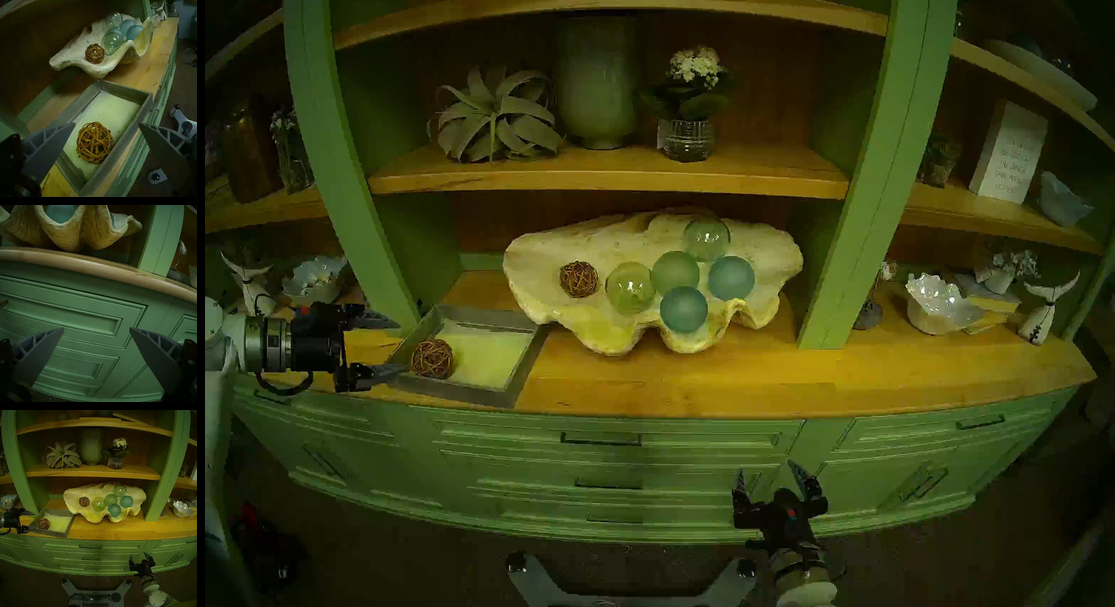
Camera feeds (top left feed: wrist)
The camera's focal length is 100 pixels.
(1) Please check if the ball at x=95, y=142's width goes beyond 10 cm.
A) No
B) Yes
Solution: A
(2) Guess how far the bowl at x=74, y=53 is from the lens.
A) 417.0 cm
B) 86.4 cm
C) 39.3 cm
D) 189.8 cm
Solution: C
(3) Let me know the depth of the ball at x=95, y=142.
A) 17.8 cm
B) 11.3 cm
Solution: A
